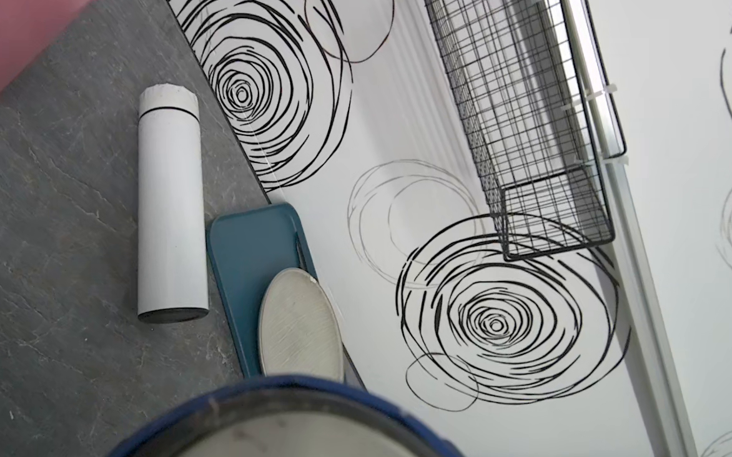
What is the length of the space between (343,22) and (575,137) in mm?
302

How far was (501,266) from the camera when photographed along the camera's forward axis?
0.650 m

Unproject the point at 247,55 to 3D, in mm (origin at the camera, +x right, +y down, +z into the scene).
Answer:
(-173, -233, 575)

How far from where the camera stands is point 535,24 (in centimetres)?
49.0

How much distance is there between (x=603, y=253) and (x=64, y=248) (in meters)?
0.627

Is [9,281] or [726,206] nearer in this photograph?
[9,281]

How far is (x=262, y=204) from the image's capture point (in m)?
0.600

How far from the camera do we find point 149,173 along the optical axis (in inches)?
14.86

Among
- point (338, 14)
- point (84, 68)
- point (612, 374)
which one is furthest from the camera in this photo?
point (612, 374)

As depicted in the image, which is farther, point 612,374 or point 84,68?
point 612,374

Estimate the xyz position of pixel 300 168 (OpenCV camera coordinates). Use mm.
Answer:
(-105, -88, 640)

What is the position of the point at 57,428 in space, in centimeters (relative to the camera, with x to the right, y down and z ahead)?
(-23.2, 14.2, 28.0)

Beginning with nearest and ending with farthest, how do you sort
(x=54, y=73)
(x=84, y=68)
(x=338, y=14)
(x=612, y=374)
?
(x=54, y=73) < (x=84, y=68) < (x=338, y=14) < (x=612, y=374)

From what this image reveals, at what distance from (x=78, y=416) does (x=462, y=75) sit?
52.2cm

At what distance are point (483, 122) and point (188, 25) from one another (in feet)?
1.392

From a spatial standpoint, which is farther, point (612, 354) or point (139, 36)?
point (612, 354)

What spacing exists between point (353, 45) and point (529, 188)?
284 millimetres

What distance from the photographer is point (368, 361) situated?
0.779m

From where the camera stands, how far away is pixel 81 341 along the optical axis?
312 mm

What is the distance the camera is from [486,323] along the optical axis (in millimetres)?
697

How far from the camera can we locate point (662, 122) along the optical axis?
52.3 cm

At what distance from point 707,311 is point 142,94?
71.8 centimetres

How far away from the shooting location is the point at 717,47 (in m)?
0.485
